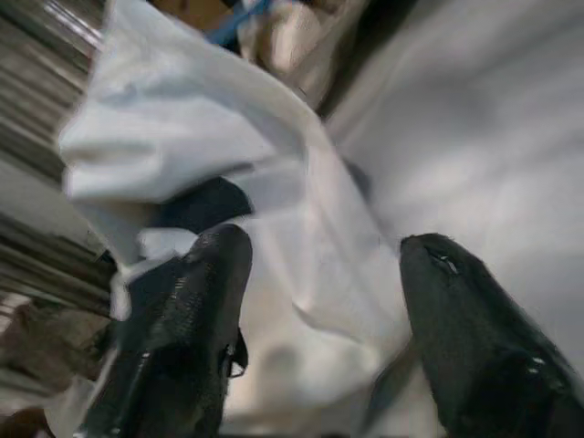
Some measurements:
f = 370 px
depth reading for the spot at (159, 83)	20 centimetres
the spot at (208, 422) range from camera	7 centimetres
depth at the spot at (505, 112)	14 centimetres
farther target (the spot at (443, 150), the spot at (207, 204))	The spot at (207, 204)
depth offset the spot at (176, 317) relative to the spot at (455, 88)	-11 centimetres
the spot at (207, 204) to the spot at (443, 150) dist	11 centimetres
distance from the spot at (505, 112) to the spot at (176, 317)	14 centimetres
